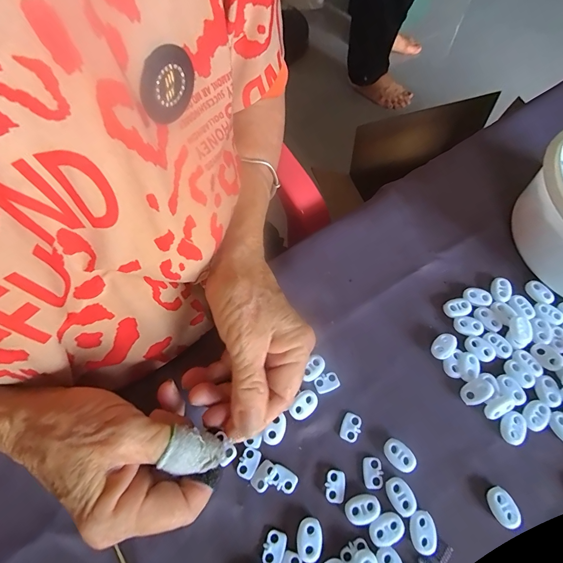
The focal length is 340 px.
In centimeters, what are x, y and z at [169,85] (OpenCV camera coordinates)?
(-5.6, -9.8, 16.9)

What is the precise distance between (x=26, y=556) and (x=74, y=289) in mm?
173

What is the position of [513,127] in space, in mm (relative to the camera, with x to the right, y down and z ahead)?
(259, -172, 376)

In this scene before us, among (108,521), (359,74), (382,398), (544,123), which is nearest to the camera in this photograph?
(108,521)

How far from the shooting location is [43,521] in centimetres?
22.1

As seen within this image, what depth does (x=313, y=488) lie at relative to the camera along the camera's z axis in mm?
226

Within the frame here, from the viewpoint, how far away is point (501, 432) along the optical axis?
23.9 cm

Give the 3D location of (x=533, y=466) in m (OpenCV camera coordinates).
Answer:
(0.172, 0.127, 0.231)

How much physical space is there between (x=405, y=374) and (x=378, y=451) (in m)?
0.06

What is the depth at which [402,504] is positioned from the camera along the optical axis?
218 millimetres

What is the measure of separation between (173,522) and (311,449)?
98 mm

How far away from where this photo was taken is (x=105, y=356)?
228mm

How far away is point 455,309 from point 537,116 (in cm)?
28.2

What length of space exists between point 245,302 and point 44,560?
8.04 inches

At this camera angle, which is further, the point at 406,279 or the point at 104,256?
the point at 406,279

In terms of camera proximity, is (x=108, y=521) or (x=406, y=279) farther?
(x=406, y=279)

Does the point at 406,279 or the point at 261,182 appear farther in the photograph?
the point at 406,279

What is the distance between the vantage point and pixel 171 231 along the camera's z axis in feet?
0.63

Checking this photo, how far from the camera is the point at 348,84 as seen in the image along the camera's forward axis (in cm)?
114.0

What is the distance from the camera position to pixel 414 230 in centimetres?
31.6

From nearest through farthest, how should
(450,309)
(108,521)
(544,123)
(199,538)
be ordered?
(108,521) → (199,538) → (450,309) → (544,123)

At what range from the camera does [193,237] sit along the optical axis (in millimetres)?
207

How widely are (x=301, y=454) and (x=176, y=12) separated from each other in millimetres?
267
